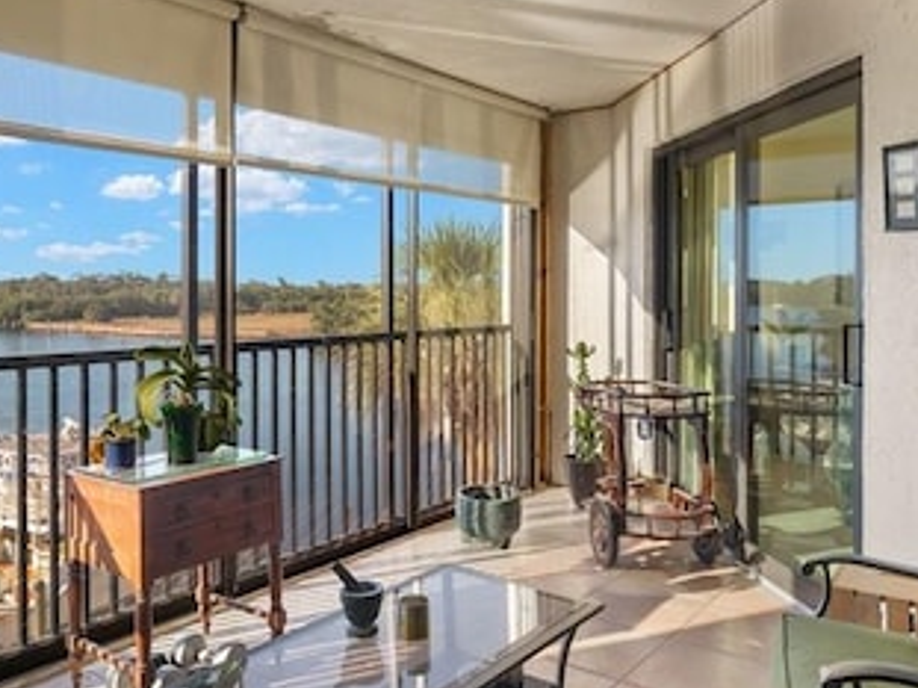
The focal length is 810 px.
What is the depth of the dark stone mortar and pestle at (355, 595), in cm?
212.7
